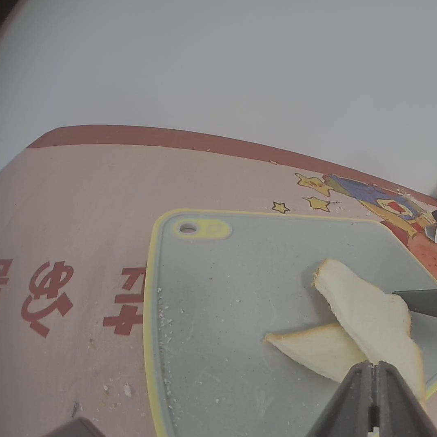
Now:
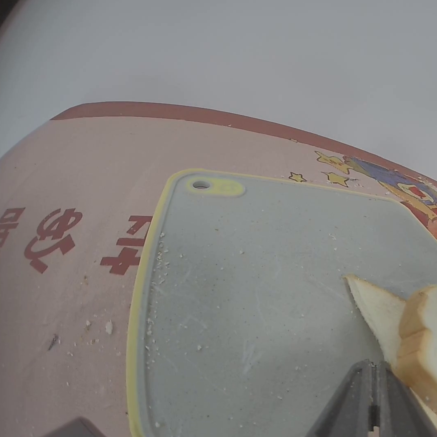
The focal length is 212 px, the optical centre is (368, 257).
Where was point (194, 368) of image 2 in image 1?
[216, 419]
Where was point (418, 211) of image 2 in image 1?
[398, 229]
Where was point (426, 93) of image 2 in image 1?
[402, 106]
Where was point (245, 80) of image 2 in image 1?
[221, 101]
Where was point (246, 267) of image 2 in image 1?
[245, 316]
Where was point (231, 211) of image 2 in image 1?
[222, 256]
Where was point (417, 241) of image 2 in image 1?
[399, 264]
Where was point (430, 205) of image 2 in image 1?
[409, 220]
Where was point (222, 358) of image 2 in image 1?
[239, 407]
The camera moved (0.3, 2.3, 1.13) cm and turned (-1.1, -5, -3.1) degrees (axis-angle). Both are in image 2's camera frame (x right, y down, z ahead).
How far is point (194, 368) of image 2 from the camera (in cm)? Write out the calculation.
Same point in image 1: (216, 419)
Lens distortion: too large to triangulate
Depth by eye ≈ 6.0 cm
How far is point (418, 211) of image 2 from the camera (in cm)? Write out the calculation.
Same point in image 1: (398, 229)
Lens distortion: small
Corrected for the turn = (398, 229) rotated by (1.1, 5, 3.1) degrees = (419, 227)
Shift in y = 227 − 211 = 16 px
Pixels from centre = 227 − 257 = -30 px
Depth = (focal length × move down − pixels from centre × move ahead) / shift = (212 × 2.3 − (-30) × 1.13) / 16 = (487.6 − (-33.9)) / 16 = 521.5 / 16 = 32.6 cm
